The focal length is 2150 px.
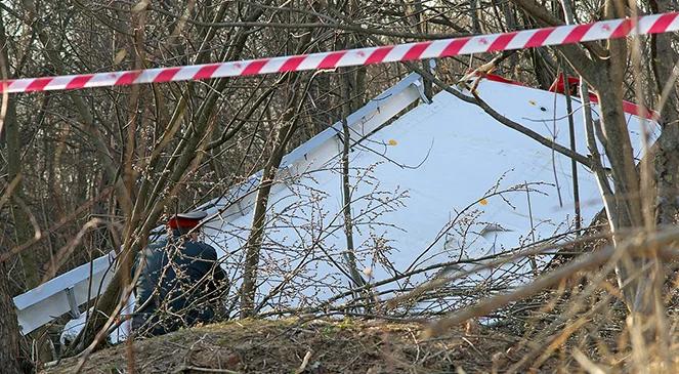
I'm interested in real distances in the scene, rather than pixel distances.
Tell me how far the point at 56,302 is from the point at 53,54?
275 cm

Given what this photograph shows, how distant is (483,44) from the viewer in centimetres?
882

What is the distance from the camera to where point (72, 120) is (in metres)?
19.3

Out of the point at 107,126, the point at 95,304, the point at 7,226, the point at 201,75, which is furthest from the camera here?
the point at 7,226

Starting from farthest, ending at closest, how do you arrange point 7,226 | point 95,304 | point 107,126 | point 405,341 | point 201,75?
point 7,226
point 107,126
point 95,304
point 201,75
point 405,341

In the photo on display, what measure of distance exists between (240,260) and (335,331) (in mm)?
3724

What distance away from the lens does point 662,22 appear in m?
7.80

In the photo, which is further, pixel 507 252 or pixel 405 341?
pixel 507 252

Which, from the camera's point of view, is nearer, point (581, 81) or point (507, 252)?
point (581, 81)

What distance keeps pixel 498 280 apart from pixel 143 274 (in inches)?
107

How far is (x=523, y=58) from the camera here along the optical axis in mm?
26781

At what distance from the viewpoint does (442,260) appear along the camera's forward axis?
48.3ft

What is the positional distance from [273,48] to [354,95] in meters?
0.87

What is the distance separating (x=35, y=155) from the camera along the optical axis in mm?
26672

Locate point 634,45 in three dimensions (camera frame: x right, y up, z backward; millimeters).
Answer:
(717, 344, -5234)

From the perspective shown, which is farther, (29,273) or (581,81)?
(29,273)

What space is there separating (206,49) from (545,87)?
10575mm

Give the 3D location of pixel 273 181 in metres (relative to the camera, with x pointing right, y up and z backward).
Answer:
(-0.36, 0.03, -11.98)

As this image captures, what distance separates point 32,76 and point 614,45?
43.5 feet

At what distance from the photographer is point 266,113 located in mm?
17234

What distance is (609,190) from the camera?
8.45 m

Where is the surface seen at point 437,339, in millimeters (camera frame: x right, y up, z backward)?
(373, -579, -8172)

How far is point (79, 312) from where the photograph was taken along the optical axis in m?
14.7
